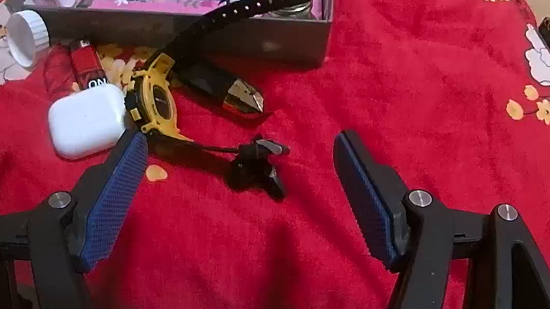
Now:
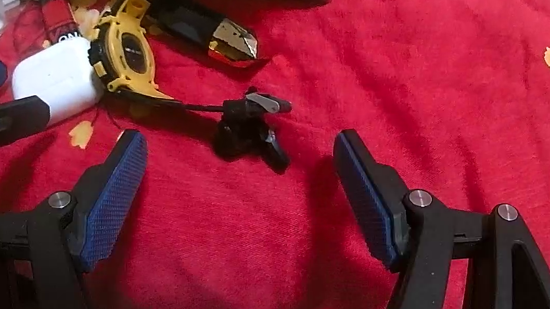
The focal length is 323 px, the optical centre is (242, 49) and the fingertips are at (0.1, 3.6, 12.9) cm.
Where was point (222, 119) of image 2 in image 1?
[235, 158]
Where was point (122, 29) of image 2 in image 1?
[152, 82]
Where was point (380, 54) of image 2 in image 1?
[361, 109]
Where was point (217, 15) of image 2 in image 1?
[230, 74]
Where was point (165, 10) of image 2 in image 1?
[184, 66]
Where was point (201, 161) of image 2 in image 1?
[215, 191]
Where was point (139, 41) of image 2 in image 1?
[165, 93]
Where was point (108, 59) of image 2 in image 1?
[142, 106]
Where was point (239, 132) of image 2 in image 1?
[247, 170]
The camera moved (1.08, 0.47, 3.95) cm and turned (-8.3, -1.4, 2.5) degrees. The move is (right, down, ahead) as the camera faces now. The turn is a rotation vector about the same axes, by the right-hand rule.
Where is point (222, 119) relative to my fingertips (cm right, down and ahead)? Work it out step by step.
In image 1: (235, 158)
Lens distortion: small
Corrected for the turn = (235, 158) rotated by (8.3, 1.4, -2.5) degrees = (247, 108)
Parallax in x = 247 - 222 = 25 px
Pixels from centre = 247 - 242 = 5 px
Depth = (focal length * move right - pixels from centre * move ahead) / parallax = (323 * 1.08 - 5 * 3.95) / 25 = (348.84 - 19.75) / 25 = 329.09 / 25 = 13.2 cm
Right of the camera = (x - centre x) * depth / focal length = (222 - 242) * 13.2 / 323 = -0.8 cm
Down from the camera = (y - centre y) * depth / focal length = (119 - 49) * 13.2 / 323 = 2.9 cm
From the fingertips = (right, down, depth) - fingertips = (-0.8, 2.9, 13.2) - (0.1, 3.6, 12.9) = (-0.9, -0.7, 0.3) cm
Would closing now pinch that exact spot? yes
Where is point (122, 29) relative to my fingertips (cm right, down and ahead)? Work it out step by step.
In image 1: (152, 82)
Lens distortion: too large to triangulate
Estimated depth ≈ 15.8 cm
Right of the camera ≈ -6.2 cm
Down from the camera ≈ -1.0 cm
From the fingertips = (right, down, depth) - fingertips = (-6.2, -1.0, 15.8) - (0.1, 3.6, 12.9) = (-6.3, -4.6, 2.9) cm
Would closing now pinch that exact spot? no
